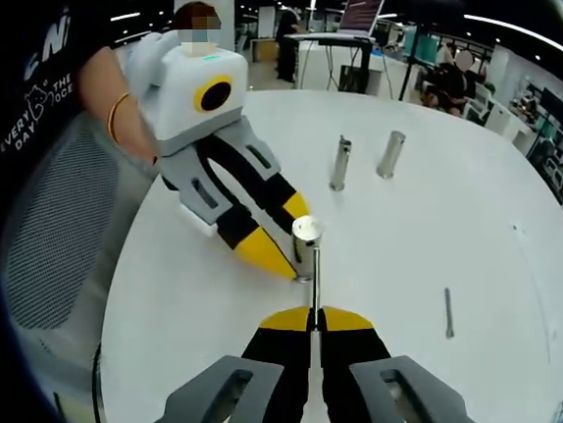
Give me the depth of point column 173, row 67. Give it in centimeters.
8.1 centimeters
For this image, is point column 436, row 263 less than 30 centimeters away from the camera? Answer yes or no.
yes
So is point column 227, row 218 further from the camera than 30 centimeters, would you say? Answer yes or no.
no
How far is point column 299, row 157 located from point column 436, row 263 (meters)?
0.223 meters
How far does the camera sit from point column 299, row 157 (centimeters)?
28.5 centimeters
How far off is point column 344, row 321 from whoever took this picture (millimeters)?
85 millimeters
